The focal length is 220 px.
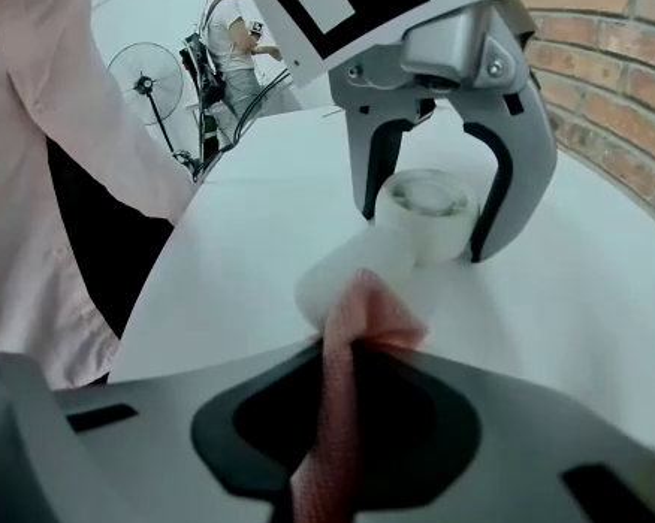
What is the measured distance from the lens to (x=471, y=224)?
0.127 m

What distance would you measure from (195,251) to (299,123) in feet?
1.256

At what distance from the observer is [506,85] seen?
0.179 ft

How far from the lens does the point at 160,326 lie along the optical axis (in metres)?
0.143

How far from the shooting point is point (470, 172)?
228 mm

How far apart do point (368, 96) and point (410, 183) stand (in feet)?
0.226

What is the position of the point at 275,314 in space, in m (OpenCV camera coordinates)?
(-0.033, 0.034, 0.142)

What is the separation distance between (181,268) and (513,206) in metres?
0.242

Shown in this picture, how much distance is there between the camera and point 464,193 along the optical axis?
134mm

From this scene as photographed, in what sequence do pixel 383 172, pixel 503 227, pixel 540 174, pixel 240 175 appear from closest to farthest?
pixel 540 174
pixel 503 227
pixel 383 172
pixel 240 175

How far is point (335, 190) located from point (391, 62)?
0.161m

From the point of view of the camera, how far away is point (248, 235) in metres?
0.198

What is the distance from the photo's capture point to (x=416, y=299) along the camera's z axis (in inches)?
5.34

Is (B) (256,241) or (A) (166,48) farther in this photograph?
(A) (166,48)

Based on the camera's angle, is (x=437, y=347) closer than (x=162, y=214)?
Yes

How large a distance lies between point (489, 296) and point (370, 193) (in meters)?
0.110

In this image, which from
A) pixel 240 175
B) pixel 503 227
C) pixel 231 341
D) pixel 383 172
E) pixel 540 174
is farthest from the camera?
pixel 240 175

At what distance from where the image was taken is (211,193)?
0.266 metres

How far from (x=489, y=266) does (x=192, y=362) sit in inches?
8.13

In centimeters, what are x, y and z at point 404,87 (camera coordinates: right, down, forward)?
(3.7, -8.4, 8.6)

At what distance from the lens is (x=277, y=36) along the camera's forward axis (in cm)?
6.9

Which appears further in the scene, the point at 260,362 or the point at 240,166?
the point at 240,166

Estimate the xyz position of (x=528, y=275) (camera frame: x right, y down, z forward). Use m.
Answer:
(0.144, 0.015, 0.129)
